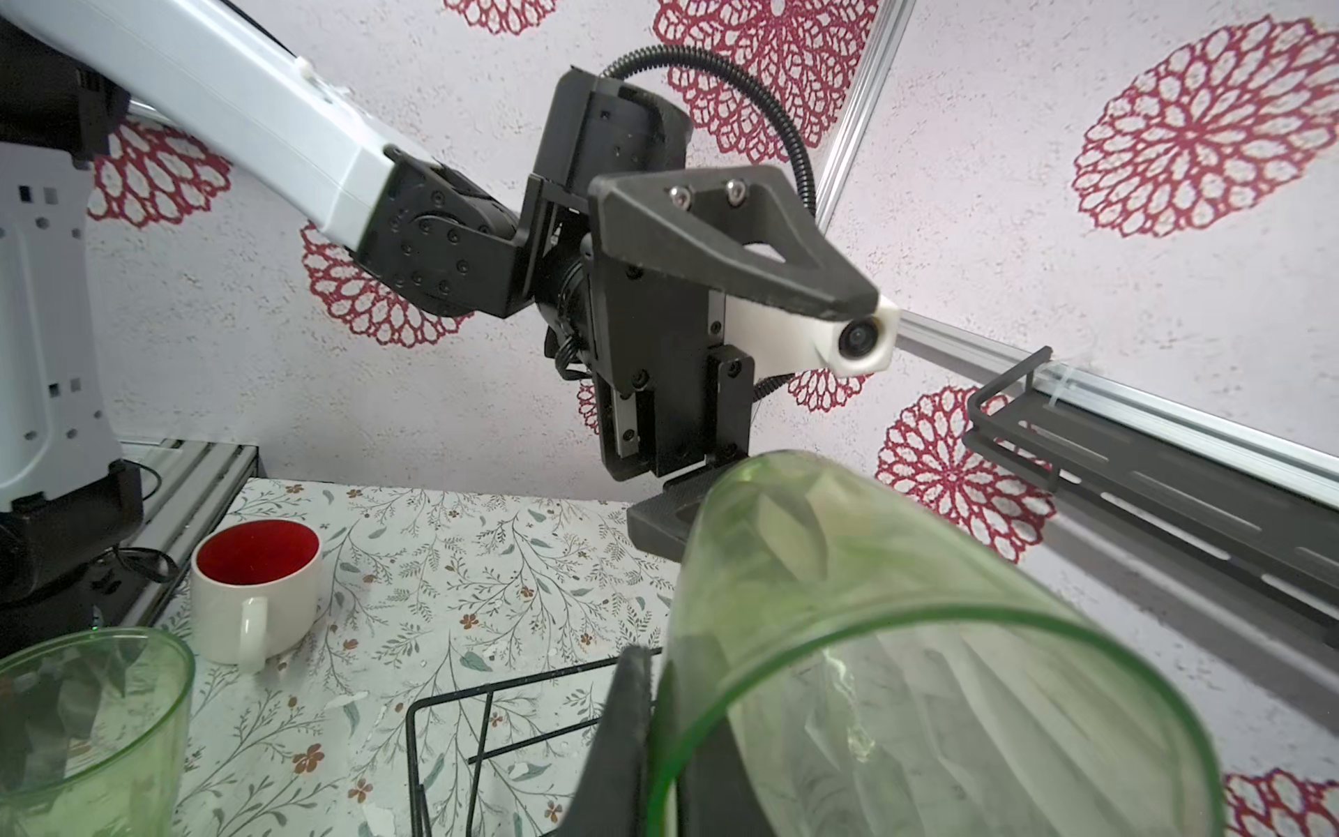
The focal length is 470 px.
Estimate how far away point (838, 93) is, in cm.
75.6
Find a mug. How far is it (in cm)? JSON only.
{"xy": [258, 562], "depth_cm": 42.2}
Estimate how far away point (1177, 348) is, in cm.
41.4
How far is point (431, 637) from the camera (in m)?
0.464
